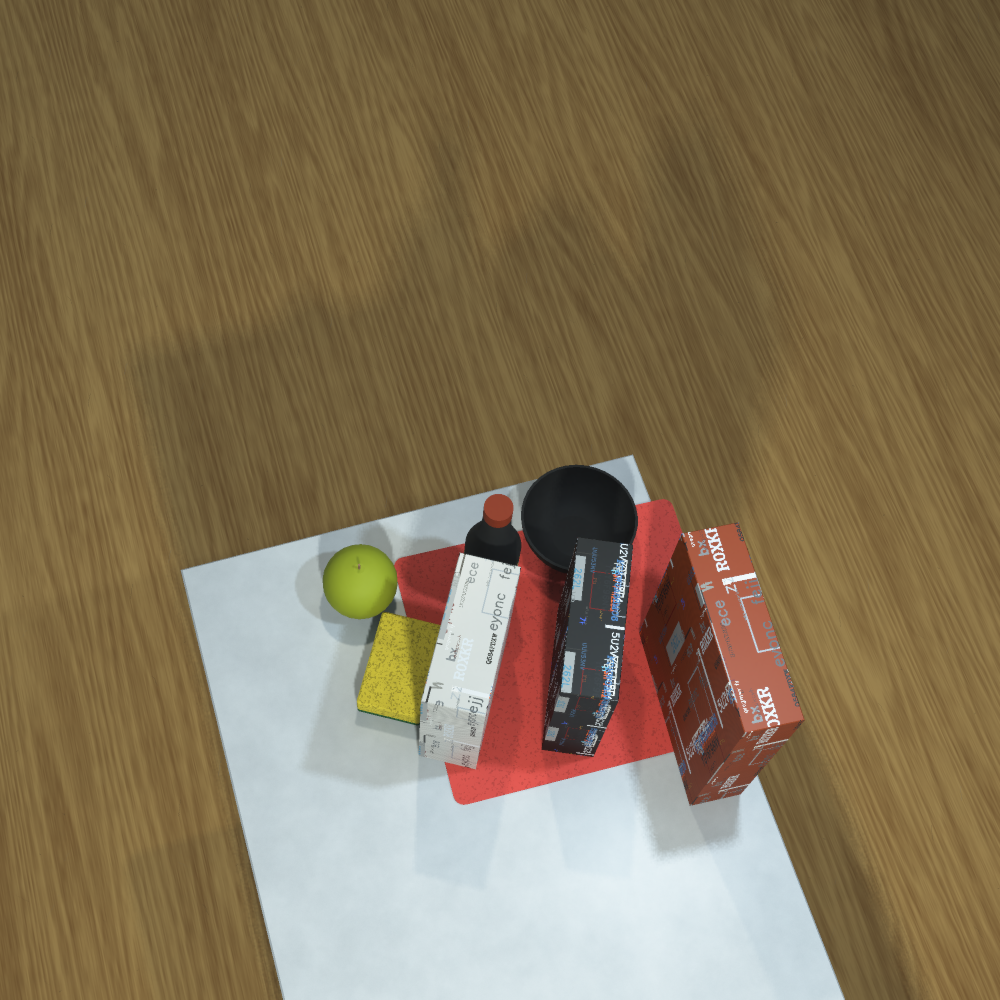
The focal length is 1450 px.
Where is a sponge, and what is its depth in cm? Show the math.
Position in the image: (398, 668)
Endpoints: (387, 717), (411, 618)
Apparent size = √((411 - 387)² + (717 - 618)²) = 102 px
Actual size ≈ 11.4 cm
Depth = focal length · actual size / apparent size = 1450 · 11.4 / 102 = 162.1 cm
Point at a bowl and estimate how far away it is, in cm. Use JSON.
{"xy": [575, 512], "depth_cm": 171.0}
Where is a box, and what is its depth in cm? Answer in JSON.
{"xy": [718, 665], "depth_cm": 136.5}
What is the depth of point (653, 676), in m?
1.626
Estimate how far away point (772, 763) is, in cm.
222.1
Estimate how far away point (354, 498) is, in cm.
236.8
